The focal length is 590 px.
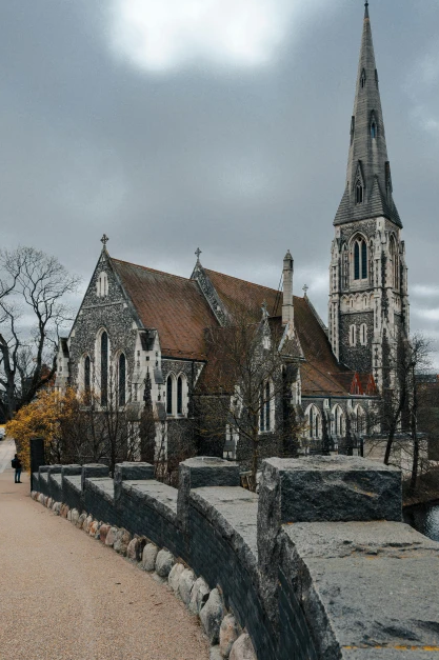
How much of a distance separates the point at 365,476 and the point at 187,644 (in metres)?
2.47

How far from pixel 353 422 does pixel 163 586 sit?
3373 cm

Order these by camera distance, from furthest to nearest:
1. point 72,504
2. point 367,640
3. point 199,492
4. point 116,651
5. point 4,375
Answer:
point 4,375 → point 72,504 → point 199,492 → point 116,651 → point 367,640

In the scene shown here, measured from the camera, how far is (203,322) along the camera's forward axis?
32803 millimetres

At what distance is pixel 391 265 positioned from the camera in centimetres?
4351

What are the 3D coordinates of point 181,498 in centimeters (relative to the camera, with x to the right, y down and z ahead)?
(-39, 172, 603)

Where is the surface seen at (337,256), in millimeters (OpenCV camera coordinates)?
(9145, -5707, 45358)

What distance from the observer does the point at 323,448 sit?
3586cm

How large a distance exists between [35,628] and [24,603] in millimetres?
857

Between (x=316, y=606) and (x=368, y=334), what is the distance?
1658 inches

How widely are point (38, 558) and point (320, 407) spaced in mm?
29902

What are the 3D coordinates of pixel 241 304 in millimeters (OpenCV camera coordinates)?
(1202, -1361, 31781)

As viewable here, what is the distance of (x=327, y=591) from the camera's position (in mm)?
2186

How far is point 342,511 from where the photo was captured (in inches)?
124

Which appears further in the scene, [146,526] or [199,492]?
[146,526]

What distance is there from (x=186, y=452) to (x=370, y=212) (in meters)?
25.0

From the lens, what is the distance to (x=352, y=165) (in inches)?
1803

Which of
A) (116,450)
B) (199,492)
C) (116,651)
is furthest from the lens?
(116,450)

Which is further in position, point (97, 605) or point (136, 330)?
point (136, 330)

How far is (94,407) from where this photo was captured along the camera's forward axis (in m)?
24.4

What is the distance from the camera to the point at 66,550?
8608 millimetres

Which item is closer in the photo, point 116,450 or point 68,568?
point 68,568

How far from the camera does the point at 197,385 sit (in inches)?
1174
